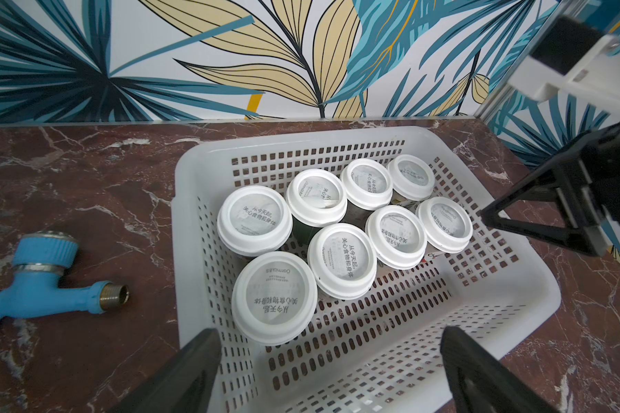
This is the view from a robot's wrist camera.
The forward offset of the basket located at [536, 285] from the gripper's fingertips along the gripper's pointing direction is 12.7 cm.
With the gripper as reference, the basket located at [536, 285] sits to the right.
